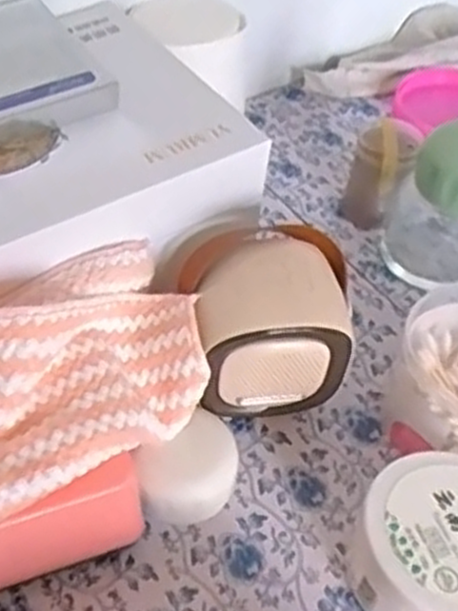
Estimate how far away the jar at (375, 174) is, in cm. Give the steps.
Edges: (398, 119), (358, 227)
True span ≈ 8.9 cm
Apparent span = sqrt((398 - 358)^2 + (227 - 119)^2) = 115 px
Focal length ≈ 760 px
Distance = focal length * true span / apparent span = 760 * 8.9 / 115 = 58.8 cm
